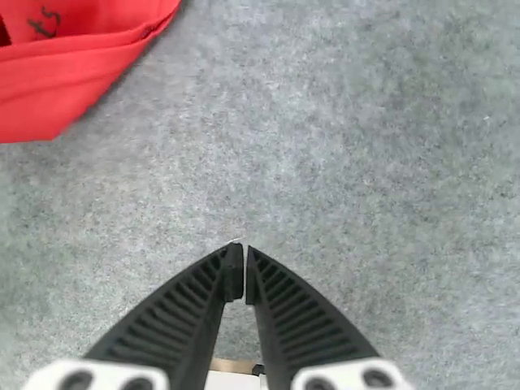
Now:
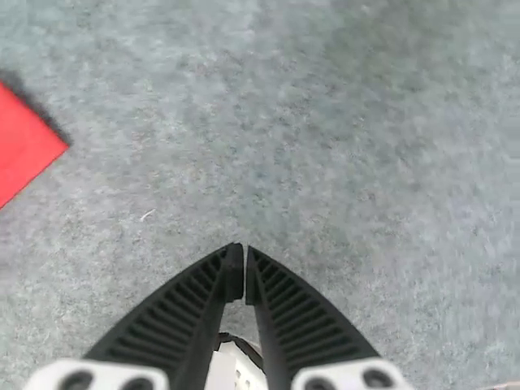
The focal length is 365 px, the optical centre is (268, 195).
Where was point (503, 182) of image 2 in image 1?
out of view
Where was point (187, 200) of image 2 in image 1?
[273, 236]
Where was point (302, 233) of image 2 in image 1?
[366, 293]
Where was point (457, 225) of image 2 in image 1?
[503, 321]
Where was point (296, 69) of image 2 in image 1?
[408, 149]
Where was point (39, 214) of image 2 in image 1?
[134, 213]
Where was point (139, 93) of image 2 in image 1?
[263, 132]
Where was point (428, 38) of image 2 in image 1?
out of view
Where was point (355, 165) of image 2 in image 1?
[433, 245]
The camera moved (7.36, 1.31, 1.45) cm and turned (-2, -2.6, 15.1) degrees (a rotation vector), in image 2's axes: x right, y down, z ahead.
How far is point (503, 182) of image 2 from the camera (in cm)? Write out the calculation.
Same point in image 1: out of view, so can't triangulate
Depth ≈ 24.2 cm
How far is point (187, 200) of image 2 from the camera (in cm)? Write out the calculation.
Same point in image 1: (273, 236)
Lens distortion: small
Without the rotation = (273, 236) rotated by (2, 2.6, -15.1) degrees = (298, 218)
Shift in x = 298 − 187 = 111 px
Pixels from centre = 298 − 268 = 30 px
Depth = (focal length × move right − pixels from centre × move ahead) ÷ shift = (365 × 7.36 − 30 × 1.45) ÷ 111 = (2686.4 − 43.5) ÷ 111 = 2642.9 ÷ 111 = 23.8 cm
